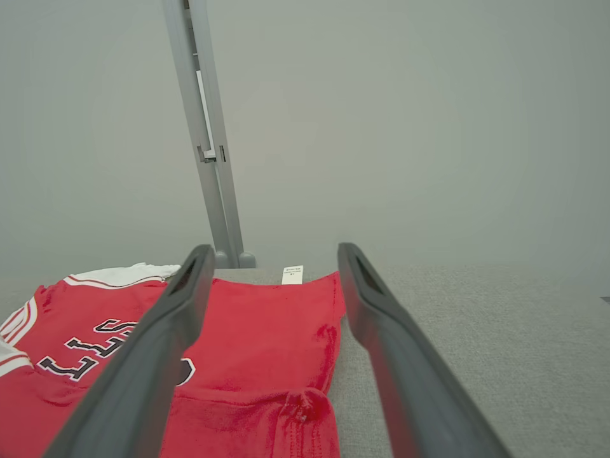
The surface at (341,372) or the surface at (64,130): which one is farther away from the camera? The surface at (64,130).
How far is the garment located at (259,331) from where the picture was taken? 320 mm.
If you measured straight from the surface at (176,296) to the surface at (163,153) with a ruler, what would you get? 687 mm.
